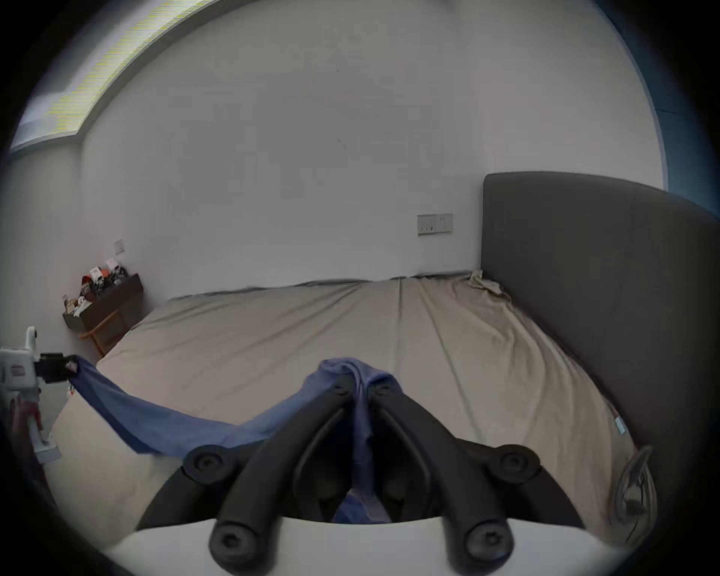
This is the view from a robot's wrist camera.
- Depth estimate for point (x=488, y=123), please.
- Around 701 millimeters.
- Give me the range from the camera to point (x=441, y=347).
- Approximately 563 millimeters.
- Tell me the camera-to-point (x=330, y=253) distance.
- About 1004 millimeters.
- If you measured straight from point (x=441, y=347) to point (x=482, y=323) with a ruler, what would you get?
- The distance is about 196 millimeters.
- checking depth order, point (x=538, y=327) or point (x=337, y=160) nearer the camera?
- Closer: point (x=538, y=327)
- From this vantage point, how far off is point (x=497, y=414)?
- I'd say 339 millimeters.
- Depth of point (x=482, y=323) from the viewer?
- Close to 631 millimeters.
